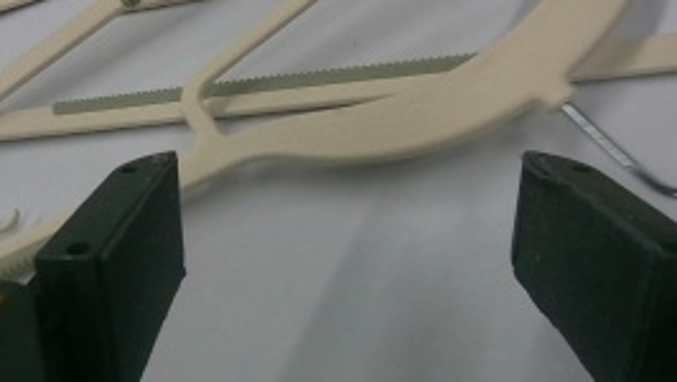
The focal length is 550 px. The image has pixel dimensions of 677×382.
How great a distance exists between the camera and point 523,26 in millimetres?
153

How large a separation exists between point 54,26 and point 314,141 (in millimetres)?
133

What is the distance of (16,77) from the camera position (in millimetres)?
198

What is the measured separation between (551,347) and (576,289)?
0.149ft

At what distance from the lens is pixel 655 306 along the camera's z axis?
71 mm

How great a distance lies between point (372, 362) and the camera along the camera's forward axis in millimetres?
131

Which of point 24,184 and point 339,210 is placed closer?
point 339,210

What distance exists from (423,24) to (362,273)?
8.2 centimetres

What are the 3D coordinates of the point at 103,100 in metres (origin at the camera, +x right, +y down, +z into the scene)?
(-0.082, -0.031, 0.185)

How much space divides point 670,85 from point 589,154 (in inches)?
1.14

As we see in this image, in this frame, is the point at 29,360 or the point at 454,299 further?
the point at 454,299

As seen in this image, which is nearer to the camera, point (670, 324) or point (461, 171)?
point (670, 324)

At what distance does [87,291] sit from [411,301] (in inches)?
3.30

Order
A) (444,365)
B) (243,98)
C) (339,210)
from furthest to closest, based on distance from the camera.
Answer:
(243,98) → (339,210) → (444,365)

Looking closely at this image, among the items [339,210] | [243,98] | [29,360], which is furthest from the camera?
[243,98]

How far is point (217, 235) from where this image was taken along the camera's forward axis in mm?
154

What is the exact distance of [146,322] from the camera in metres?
0.082

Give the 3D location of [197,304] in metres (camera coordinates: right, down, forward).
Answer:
(-0.038, 0.030, 0.146)

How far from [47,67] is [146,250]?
155 millimetres

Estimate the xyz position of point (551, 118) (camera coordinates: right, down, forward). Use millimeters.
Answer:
(56, -19, 148)

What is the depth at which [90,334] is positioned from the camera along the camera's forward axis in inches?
2.74

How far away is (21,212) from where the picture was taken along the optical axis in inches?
6.81

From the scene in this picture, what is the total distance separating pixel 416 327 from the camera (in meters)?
0.133
